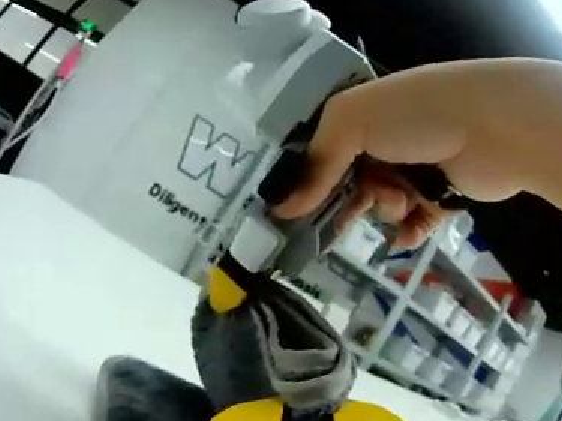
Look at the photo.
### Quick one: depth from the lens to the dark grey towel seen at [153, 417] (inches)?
6.4

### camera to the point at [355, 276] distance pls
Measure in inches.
115.9

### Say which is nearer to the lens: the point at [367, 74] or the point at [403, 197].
point at [367, 74]

